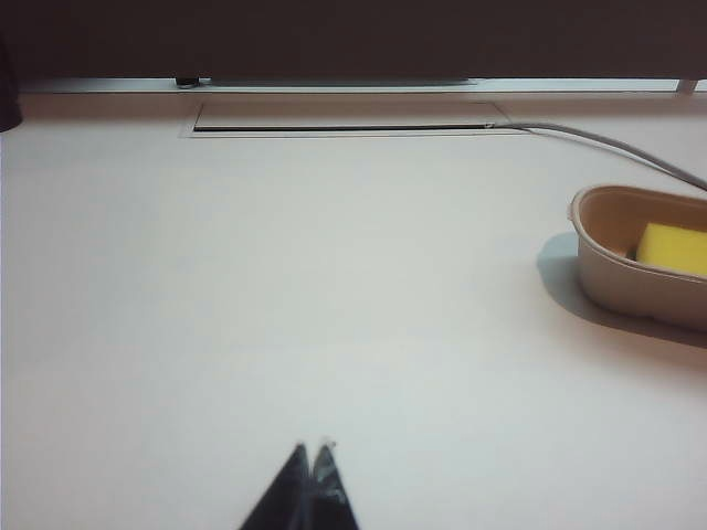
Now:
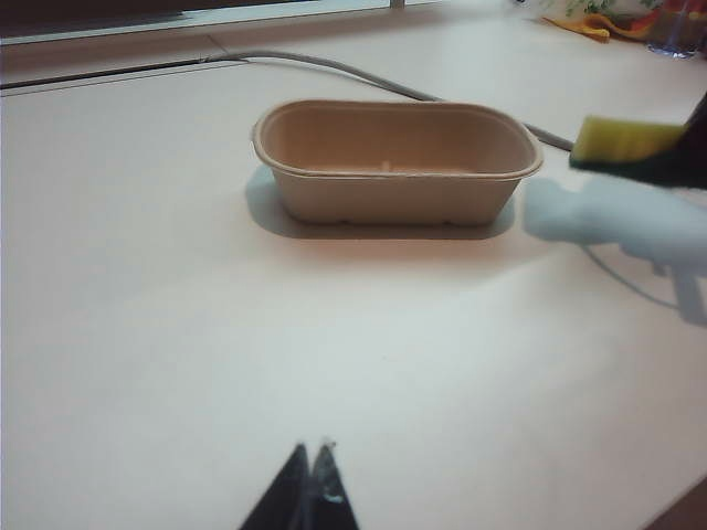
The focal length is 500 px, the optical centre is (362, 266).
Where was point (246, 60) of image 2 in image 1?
[530, 130]
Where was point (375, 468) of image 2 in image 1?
out of view
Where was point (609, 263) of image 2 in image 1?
out of view
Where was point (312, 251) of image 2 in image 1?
[612, 341]
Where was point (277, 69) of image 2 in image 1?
[561, 142]
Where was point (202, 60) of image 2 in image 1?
[488, 125]
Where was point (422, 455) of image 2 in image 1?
out of view
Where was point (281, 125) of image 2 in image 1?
[592, 206]
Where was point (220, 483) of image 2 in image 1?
out of view
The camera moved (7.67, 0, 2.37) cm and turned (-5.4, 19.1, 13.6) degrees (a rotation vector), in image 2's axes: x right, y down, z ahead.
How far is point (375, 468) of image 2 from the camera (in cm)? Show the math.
Same point in image 1: out of view, so can't triangulate
Depth by eye ≈ 20.5 cm
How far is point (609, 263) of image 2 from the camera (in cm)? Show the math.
Same point in image 1: out of view, so can't triangulate
Depth by eye ≈ 31.6 cm
